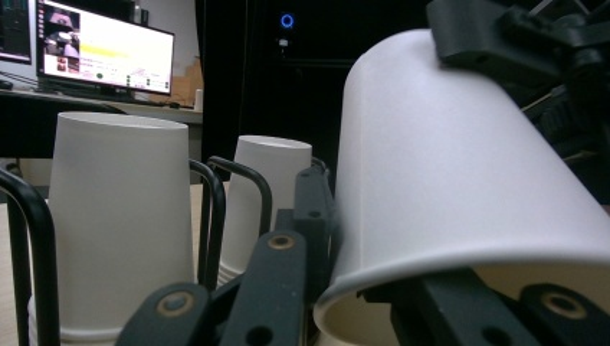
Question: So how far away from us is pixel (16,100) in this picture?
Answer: The camera is 0.741 meters from pixel (16,100).

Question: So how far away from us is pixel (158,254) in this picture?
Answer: The camera is 0.145 meters from pixel (158,254).

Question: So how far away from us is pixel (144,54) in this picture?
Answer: The camera is 1.776 meters from pixel (144,54).

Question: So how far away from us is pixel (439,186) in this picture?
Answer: The camera is 0.065 meters from pixel (439,186).

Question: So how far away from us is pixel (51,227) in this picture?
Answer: The camera is 0.111 meters from pixel (51,227).

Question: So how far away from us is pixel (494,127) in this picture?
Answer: The camera is 0.074 meters from pixel (494,127).

